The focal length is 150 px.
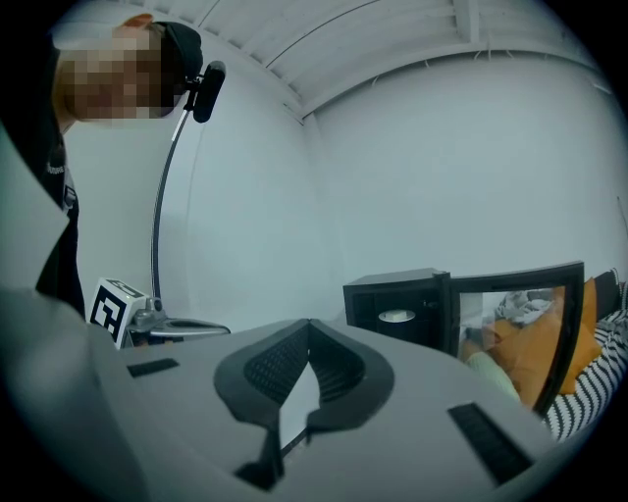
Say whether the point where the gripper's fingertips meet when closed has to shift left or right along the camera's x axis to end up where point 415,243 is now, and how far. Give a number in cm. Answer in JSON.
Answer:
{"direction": "right", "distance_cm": 65.9}

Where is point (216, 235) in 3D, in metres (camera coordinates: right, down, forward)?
(-0.403, -0.054, 0.548)

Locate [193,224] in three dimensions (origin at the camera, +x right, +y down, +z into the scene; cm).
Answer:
(-46.7, -9.7, 48.0)

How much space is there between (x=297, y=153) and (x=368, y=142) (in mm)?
607

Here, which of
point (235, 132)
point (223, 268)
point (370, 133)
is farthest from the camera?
point (370, 133)

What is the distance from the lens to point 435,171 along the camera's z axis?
29.65 inches

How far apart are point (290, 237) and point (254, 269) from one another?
32.0 centimetres

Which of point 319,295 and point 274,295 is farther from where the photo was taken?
point 319,295

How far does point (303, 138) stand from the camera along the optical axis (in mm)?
1320

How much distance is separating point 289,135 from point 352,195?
792 mm

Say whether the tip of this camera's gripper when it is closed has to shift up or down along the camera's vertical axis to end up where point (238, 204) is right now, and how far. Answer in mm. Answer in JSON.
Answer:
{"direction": "up", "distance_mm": 269}

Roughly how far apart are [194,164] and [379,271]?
1.22 meters

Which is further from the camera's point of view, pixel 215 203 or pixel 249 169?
pixel 249 169

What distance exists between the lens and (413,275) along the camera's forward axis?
548 millimetres

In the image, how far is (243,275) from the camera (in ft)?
2.01

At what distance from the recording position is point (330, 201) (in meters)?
1.17

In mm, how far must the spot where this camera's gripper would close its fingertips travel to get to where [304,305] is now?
814

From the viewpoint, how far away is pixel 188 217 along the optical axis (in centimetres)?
46.7

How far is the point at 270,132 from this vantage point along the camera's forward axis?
36.69 inches

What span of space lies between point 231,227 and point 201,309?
358 millimetres

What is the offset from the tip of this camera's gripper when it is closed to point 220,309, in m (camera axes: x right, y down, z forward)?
(-0.357, 0.183, 0.391)

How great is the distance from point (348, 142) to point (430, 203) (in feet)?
2.78

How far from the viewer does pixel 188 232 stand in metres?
0.46

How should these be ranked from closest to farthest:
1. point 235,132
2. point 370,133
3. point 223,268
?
point 223,268, point 235,132, point 370,133

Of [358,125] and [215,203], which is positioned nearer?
[215,203]

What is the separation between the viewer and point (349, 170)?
1116 mm

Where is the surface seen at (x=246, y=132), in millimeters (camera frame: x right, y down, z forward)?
(-428, -741, 754)
